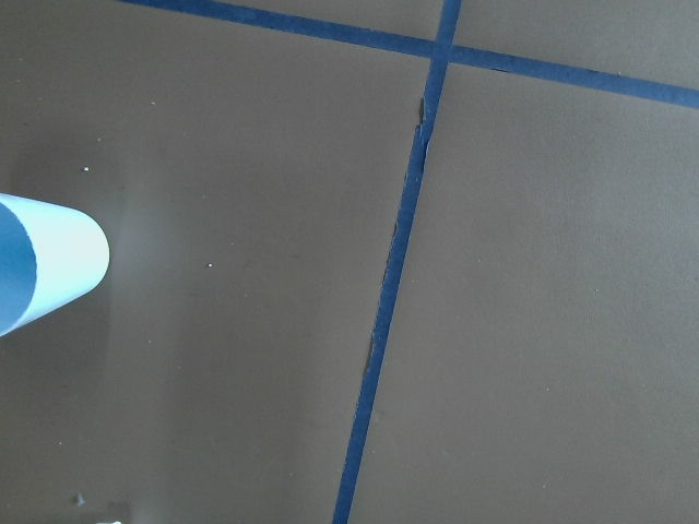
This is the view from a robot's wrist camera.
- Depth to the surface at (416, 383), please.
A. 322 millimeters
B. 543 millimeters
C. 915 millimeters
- A.
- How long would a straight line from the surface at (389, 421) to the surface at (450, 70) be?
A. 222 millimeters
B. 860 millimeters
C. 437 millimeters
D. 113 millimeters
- A.
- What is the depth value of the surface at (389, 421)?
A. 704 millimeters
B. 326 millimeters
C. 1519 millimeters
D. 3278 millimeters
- B.
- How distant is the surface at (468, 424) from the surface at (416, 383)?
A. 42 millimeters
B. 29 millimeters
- A.
